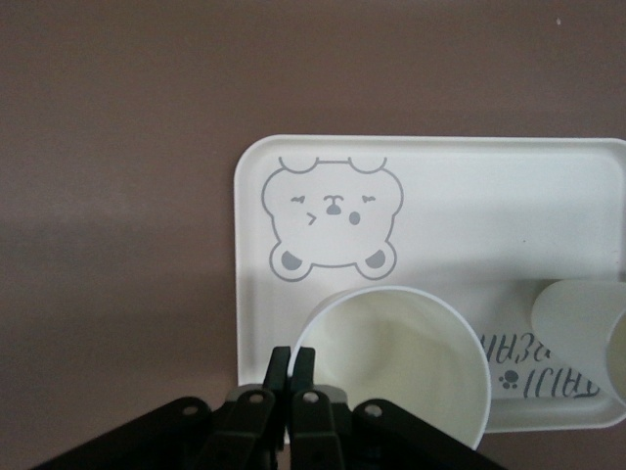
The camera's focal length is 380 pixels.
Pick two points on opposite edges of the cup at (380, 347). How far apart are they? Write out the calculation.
Actual size ≈ 8.0 cm
Edges: (306, 323), (490, 383)
Size in pixels = √((490 − 306)² + (383 − 323)²) = 194 px
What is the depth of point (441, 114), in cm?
28.0
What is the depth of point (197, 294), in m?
0.276
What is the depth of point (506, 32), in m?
0.279
